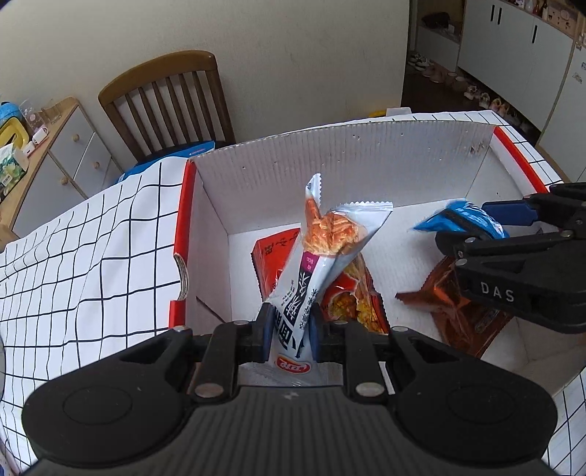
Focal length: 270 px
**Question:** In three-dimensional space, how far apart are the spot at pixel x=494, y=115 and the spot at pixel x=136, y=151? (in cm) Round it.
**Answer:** Roughly 112cm.

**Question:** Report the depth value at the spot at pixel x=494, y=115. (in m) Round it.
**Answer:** Roughly 0.36m.

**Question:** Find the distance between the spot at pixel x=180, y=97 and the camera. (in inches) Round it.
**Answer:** Roughly 31in.

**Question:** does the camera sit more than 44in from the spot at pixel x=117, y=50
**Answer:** Nope.

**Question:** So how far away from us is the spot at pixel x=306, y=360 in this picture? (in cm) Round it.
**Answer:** Roughly 13cm.

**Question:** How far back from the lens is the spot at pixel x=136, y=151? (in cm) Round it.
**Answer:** Roughly 90cm.

